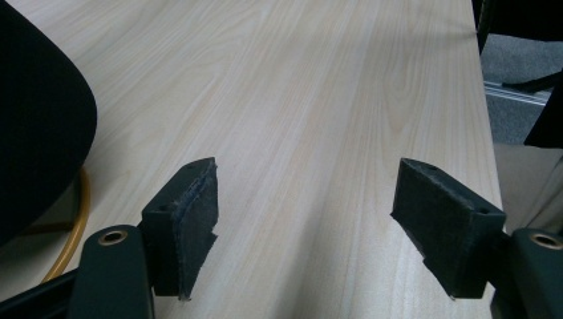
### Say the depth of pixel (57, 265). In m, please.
It's 0.156 m away.

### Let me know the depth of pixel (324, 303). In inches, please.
The camera is 5.8 in from pixel (324, 303).

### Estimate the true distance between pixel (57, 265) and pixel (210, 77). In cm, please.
They're about 17.6 cm apart.

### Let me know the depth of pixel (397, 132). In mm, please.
Its depth is about 218 mm.

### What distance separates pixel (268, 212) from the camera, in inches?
Around 7.0 in.

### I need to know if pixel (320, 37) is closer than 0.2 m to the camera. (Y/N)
N.

